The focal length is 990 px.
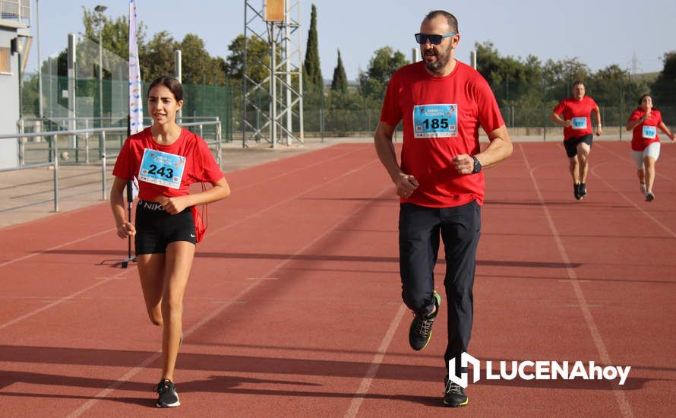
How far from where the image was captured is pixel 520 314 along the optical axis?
26.3 feet

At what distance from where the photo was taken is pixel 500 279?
9742mm

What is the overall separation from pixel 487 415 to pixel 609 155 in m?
28.4

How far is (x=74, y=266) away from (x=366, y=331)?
14.8 feet

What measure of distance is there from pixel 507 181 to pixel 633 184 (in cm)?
288

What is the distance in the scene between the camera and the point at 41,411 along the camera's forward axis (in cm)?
556

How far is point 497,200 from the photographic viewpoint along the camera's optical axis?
18.0m

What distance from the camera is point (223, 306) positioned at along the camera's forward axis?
8484 mm

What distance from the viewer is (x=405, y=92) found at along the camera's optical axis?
5516mm

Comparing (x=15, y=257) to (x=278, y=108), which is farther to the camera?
(x=278, y=108)

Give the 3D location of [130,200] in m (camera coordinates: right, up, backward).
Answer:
(-2.16, 0.09, -10.32)

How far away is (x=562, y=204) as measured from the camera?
1703 cm

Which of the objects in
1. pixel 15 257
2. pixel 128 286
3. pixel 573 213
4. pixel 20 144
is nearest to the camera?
pixel 128 286

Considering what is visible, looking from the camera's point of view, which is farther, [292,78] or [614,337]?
[292,78]

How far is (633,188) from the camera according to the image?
19938 millimetres

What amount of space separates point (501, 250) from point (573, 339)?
182 inches

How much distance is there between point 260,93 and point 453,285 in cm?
3954

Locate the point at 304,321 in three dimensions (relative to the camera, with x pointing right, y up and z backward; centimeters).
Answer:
(-27, -89, -784)

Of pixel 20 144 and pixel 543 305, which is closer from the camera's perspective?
pixel 543 305

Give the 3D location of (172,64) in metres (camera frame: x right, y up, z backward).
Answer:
(-11.18, 9.70, -66.88)

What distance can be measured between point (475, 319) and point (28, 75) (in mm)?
26464

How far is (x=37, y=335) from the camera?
7.47 m

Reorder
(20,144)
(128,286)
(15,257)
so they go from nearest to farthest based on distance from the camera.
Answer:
(128,286), (15,257), (20,144)
